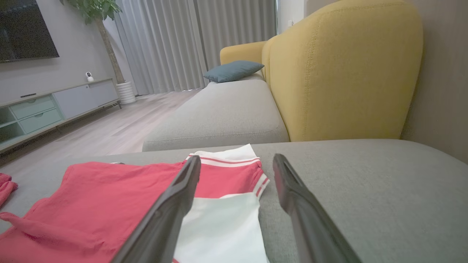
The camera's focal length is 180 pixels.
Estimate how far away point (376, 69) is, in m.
0.436
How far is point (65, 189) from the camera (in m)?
0.331
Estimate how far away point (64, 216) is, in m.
0.288
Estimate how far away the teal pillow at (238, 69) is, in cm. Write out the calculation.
True span ≈ 53.7 cm
Edges: (207, 79), (260, 63)
Apparent span = √((260 - 207)² + (79 - 63)²) = 55 px
Distance from the camera = focal length · true span / apparent span = 180 · 53.7 / 55 = 175.7 cm
